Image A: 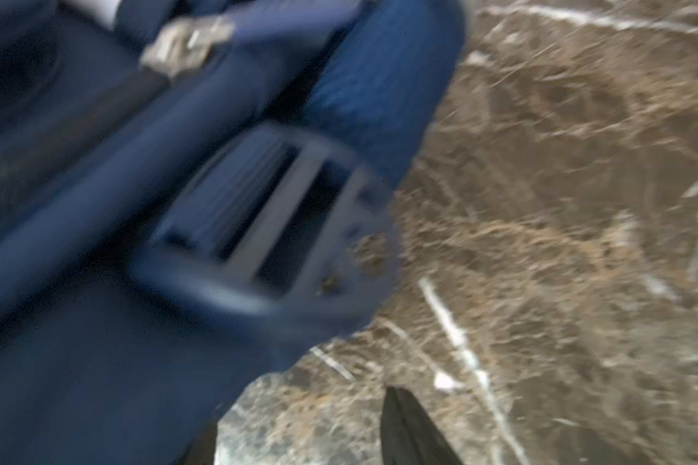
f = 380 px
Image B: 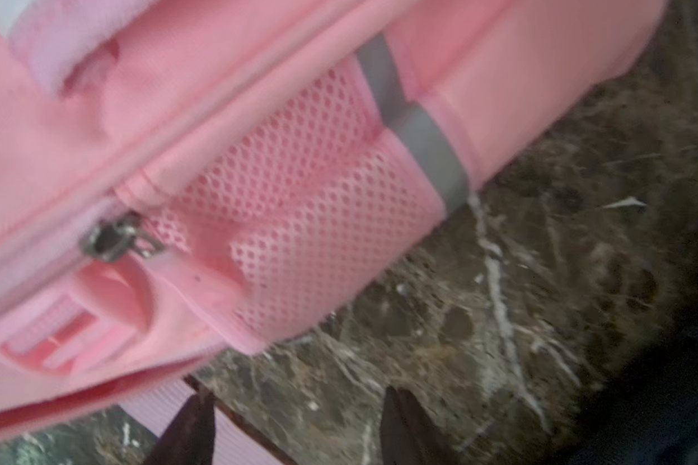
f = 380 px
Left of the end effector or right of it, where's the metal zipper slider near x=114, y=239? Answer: I'd say left.
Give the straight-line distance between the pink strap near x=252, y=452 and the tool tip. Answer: roughly 9.7 cm
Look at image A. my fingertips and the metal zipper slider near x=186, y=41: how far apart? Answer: 8.5 cm in a straight line.
